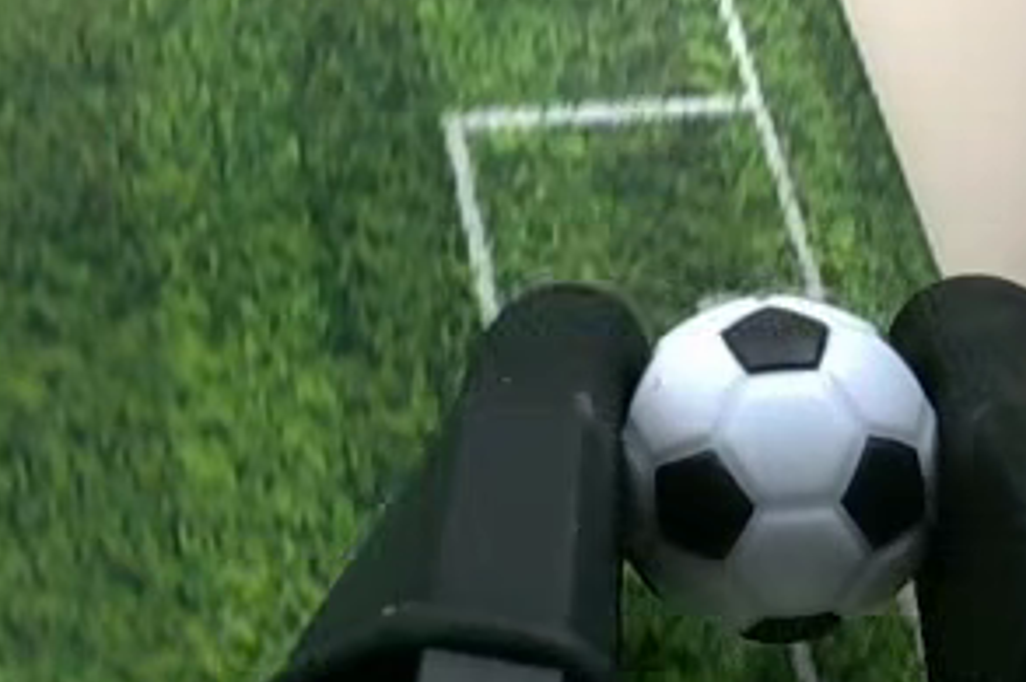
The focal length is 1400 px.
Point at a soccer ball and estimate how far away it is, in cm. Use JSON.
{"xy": [779, 466], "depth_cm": 8.2}
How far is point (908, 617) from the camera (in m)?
0.112
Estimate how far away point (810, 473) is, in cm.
8.2
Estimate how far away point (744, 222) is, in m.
0.127
